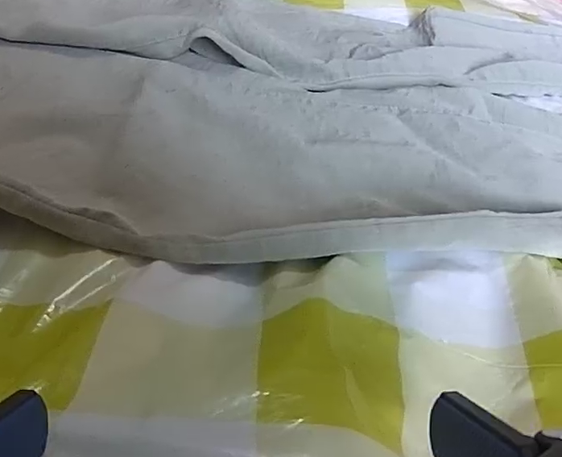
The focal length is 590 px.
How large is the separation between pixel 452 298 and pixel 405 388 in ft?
0.165

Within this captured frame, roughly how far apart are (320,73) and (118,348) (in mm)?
244

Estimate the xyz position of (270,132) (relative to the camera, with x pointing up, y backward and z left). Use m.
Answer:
(0.051, -0.319, 0.006)

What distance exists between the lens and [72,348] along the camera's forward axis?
0.188 m

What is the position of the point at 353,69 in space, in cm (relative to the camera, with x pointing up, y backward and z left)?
(10.2, -37.5, -4.8)

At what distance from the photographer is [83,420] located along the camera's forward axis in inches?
6.33

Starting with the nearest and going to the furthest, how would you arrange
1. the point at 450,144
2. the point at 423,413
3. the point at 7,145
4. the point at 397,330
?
the point at 423,413, the point at 397,330, the point at 7,145, the point at 450,144

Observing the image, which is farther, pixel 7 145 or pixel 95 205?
pixel 7 145

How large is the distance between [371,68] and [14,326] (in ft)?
0.894

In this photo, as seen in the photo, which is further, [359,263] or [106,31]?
[106,31]

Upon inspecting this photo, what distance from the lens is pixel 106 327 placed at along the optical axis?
0.197 meters

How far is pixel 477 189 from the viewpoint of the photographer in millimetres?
298

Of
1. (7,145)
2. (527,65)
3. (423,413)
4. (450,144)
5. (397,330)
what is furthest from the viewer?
(527,65)

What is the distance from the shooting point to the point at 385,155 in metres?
0.309

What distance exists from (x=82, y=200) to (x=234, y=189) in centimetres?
7.3

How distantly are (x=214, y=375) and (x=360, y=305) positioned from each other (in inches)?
2.46

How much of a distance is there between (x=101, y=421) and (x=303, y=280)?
0.102m

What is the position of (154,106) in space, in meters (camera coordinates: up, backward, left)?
(0.065, -0.308, 0.066)

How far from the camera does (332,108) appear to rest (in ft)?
1.116

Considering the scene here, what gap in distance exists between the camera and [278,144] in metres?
0.314

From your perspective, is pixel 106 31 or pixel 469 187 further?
pixel 106 31

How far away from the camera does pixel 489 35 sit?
471mm

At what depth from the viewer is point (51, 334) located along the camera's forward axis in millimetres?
196
